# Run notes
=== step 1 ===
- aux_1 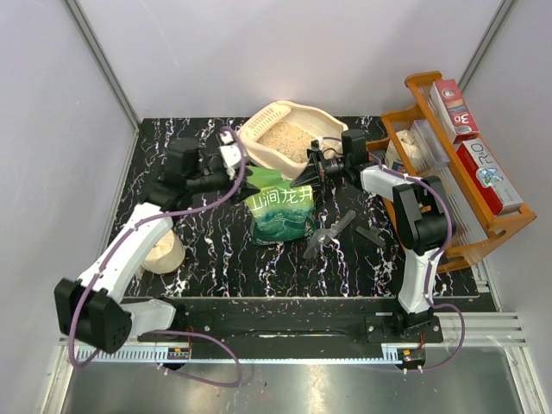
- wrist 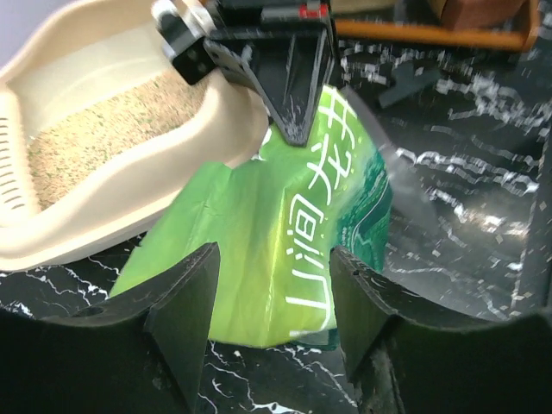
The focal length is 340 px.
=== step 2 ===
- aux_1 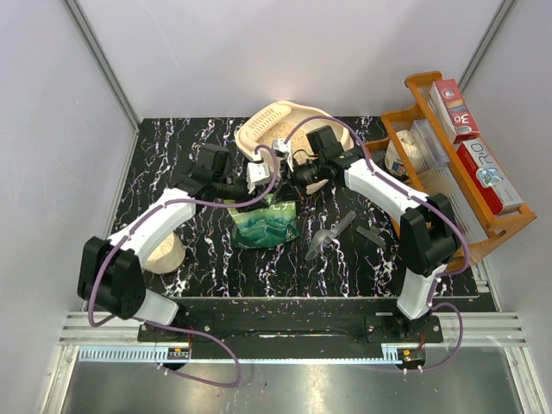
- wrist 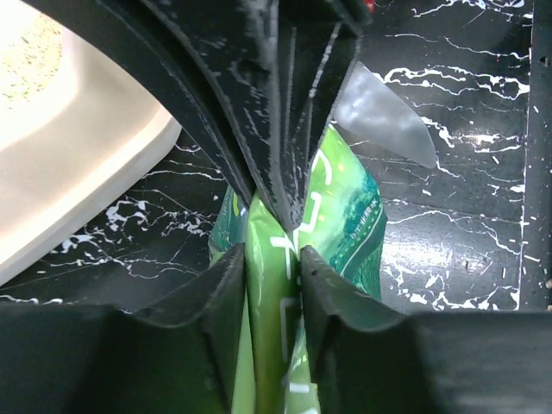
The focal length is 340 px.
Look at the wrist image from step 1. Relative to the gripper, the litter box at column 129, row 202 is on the left.
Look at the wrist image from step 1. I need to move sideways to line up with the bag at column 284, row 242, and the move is 0.6 centimetres to the right.
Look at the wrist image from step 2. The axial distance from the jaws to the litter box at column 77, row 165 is 10.1 centimetres.
